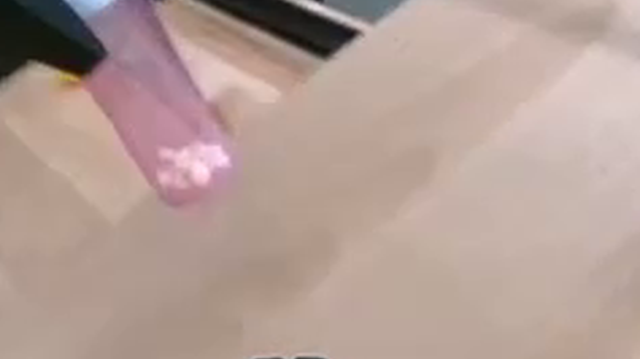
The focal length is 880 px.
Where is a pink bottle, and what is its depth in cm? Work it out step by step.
Position in the image: (141, 90)
Endpoints: (95, 99), (177, 57)
Size in the image = √((177 - 95)² + (99 - 57)²) = 92 px
Physical size ≈ 2.2 cm
Depth = focal length · physical size / size in the image = 880 · 2.2 / 92 = 21.0 cm
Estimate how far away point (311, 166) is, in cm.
30.2
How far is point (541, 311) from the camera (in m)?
0.237
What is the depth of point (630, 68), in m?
0.295
